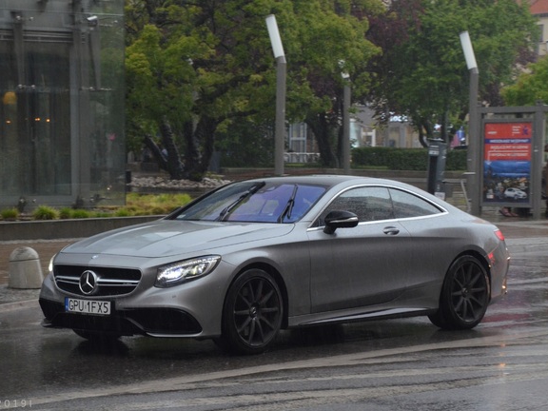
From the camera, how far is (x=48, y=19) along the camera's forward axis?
25031mm

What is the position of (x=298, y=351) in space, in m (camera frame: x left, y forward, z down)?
(-0.20, 9.40, 1.18)

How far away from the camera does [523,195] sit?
93.1ft

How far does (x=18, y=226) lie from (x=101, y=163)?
17.4ft

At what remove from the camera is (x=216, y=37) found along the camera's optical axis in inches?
1559

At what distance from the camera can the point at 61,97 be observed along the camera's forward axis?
25391 mm

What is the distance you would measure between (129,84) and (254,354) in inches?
1221

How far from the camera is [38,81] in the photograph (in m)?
25.1

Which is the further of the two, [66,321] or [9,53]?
[9,53]

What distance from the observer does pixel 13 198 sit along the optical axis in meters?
24.5

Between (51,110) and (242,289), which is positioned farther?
(51,110)

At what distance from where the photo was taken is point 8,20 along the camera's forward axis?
79.9ft

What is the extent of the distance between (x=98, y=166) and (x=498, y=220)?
9612mm

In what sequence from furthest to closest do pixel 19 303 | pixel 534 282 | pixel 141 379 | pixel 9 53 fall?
pixel 9 53
pixel 534 282
pixel 19 303
pixel 141 379

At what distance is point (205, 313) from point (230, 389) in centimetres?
107

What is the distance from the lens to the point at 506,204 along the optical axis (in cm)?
2852

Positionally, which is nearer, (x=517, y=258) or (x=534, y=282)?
(x=534, y=282)

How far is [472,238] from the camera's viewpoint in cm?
1082

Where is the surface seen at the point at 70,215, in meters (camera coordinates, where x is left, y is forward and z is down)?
(3.97, 22.74, 0.20)

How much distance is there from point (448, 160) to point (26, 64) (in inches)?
1563

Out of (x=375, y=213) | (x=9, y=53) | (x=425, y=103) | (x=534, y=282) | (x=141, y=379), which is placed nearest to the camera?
(x=141, y=379)

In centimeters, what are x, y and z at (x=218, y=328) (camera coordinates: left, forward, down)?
(42, 873, 93)

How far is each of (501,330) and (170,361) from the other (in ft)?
11.3
